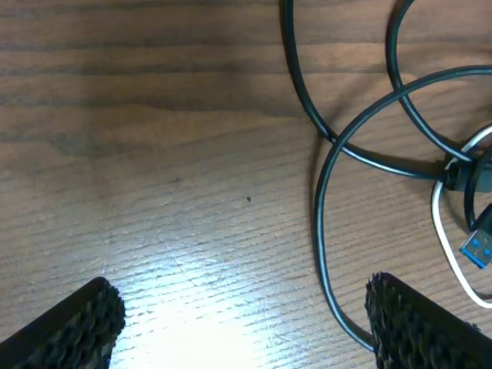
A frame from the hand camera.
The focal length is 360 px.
Prompt: Point to a blue tongue. If it isn't there, say "skip".
Response: (473, 257)

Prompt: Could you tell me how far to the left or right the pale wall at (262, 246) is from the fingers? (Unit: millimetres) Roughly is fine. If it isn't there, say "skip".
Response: skip

